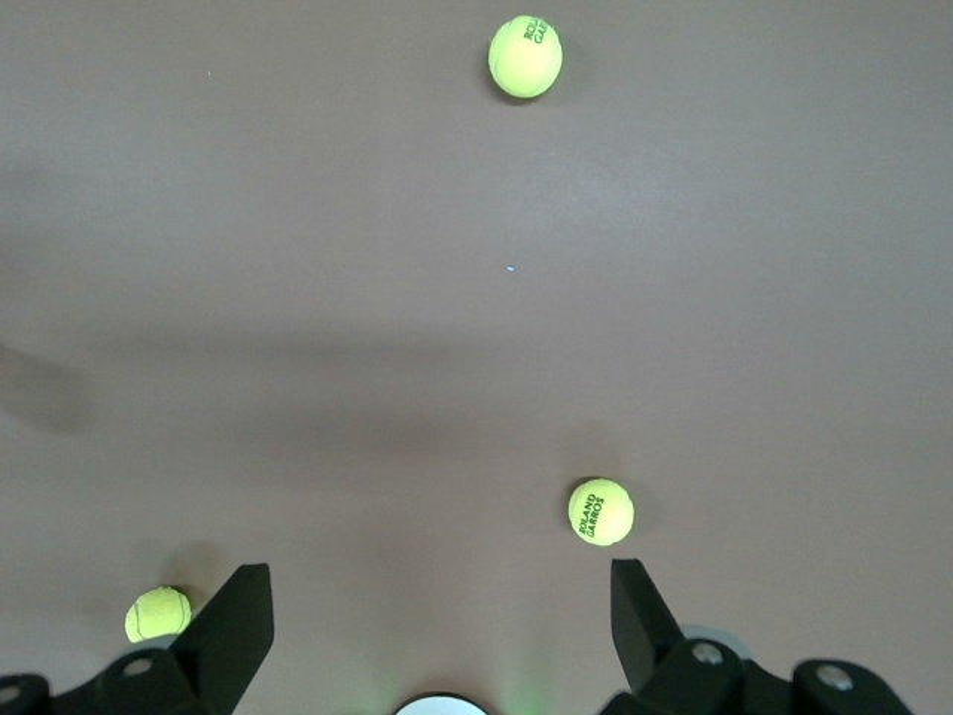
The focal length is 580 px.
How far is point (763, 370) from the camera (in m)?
0.62
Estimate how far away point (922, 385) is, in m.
0.61
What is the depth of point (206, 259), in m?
0.62
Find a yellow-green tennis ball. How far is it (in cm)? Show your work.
Position in the image: (524, 48)
Edges: (489, 56), (562, 56)
Size in the image = 562 - 489 = 73 px
Real size ≈ 6.7 cm
Distance = focal length · real size / size in the image = 580 · 6.7 / 73 = 53.2 cm
